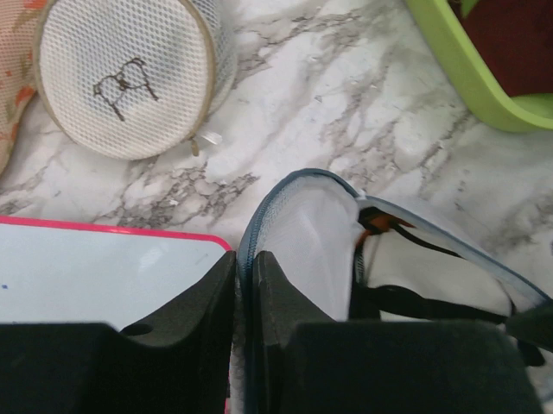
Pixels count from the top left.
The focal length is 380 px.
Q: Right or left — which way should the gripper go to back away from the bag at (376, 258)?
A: Left
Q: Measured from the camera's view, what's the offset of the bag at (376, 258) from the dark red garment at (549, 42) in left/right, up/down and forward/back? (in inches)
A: Left: 6.5 inches, down: 7.6 inches, back: 0.8 inches
